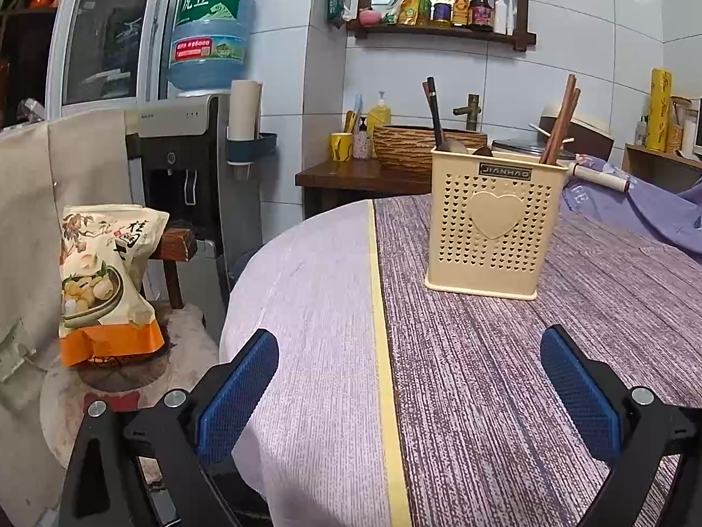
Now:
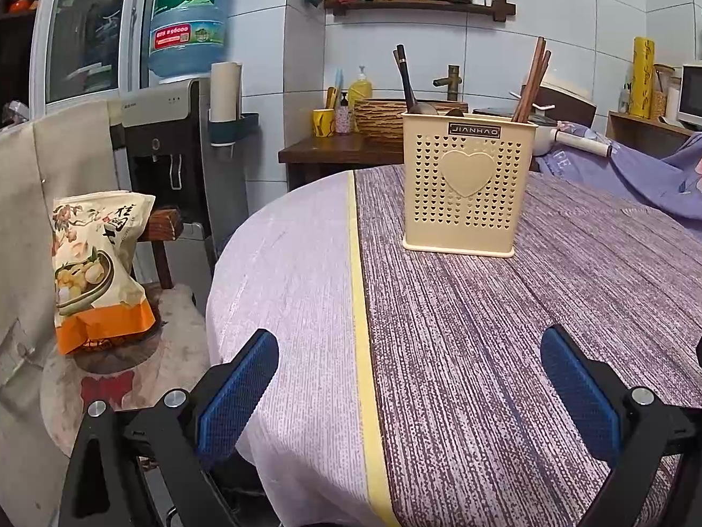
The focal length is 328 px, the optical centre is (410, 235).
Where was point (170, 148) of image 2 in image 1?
[186, 162]
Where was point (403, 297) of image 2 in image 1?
[427, 341]
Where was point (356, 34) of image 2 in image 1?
[377, 59]
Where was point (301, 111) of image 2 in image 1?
[320, 134]
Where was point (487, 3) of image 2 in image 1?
[508, 32]
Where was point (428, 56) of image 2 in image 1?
[448, 84]
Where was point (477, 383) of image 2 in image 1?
[502, 433]
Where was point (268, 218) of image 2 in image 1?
[286, 247]
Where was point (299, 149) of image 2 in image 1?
[317, 173]
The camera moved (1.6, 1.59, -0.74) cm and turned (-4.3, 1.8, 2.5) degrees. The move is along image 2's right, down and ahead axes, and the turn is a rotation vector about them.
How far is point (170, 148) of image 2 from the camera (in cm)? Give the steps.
Match in image 1: (186, 162)
Lens distortion: too large to triangulate
Depth ≈ 71.6 cm
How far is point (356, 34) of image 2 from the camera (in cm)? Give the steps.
Match in image 1: (377, 59)
Lens distortion: too large to triangulate
Depth ≈ 117.6 cm
